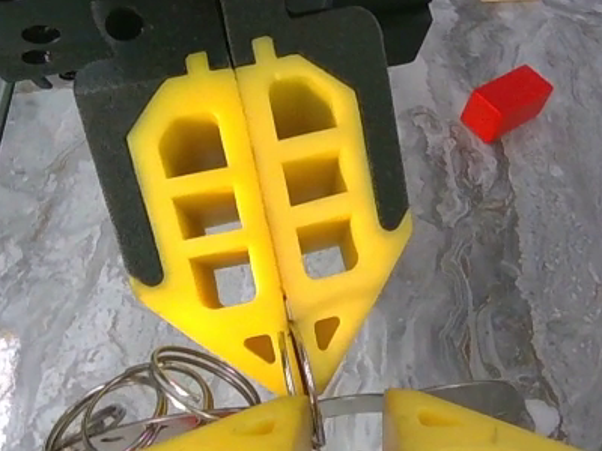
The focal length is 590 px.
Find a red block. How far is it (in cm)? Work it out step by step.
Location: (506, 102)
Edges: (466, 126), (545, 80)
Span in pixels = √((545 - 466)² + (126 - 80)²) = 91 px
Physical span ≈ 6.7 cm
Depth = focal length · physical span / span in pixels = 590 · 6.7 / 91 = 43.4 cm
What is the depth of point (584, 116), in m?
0.457
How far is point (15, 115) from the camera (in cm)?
36.5
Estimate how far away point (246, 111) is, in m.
0.099
